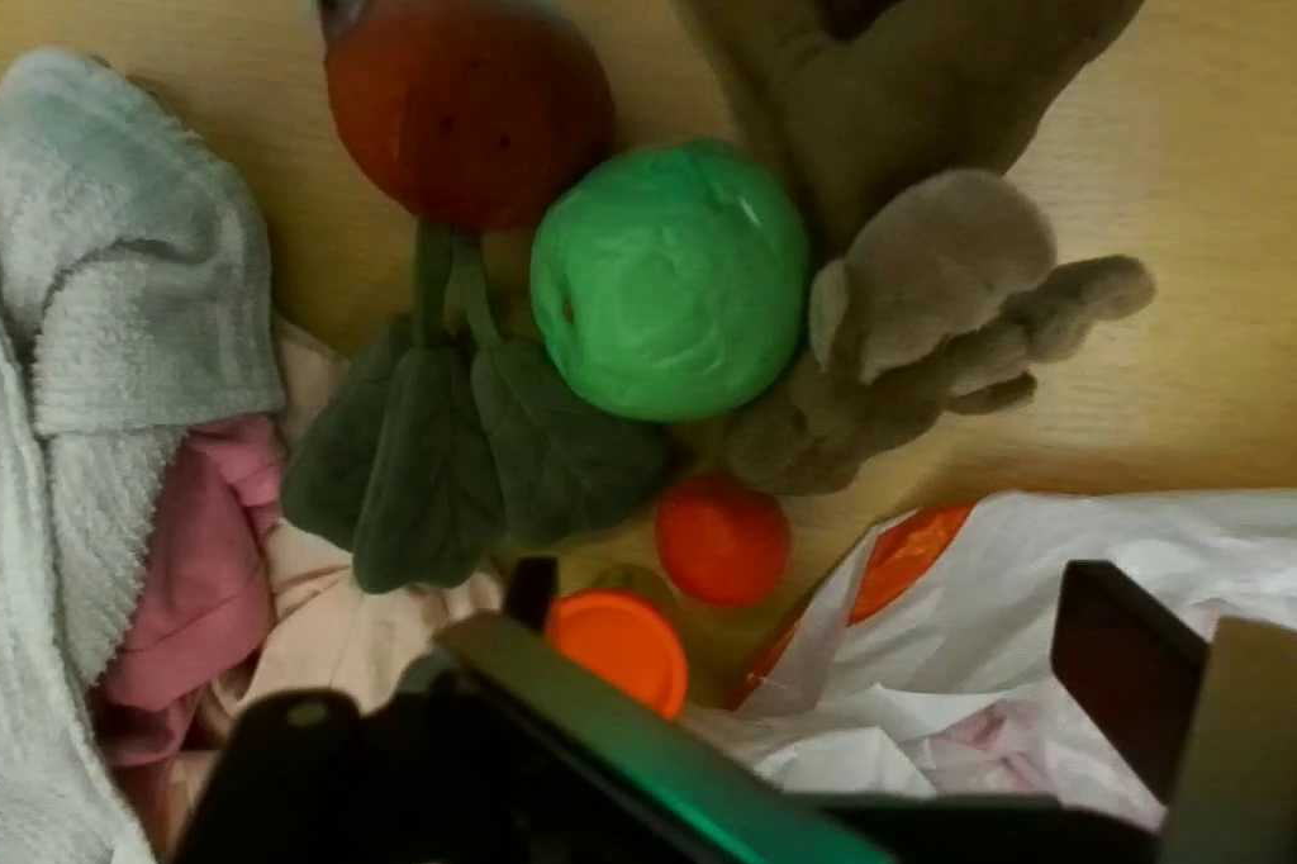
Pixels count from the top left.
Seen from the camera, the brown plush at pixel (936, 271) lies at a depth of 23 cm.
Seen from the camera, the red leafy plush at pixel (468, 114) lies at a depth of 25 cm.
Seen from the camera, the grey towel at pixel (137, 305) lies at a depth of 27 cm.
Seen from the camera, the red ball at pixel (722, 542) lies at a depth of 30 cm.
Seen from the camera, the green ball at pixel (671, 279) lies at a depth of 24 cm.
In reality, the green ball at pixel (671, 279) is 8 cm wide.
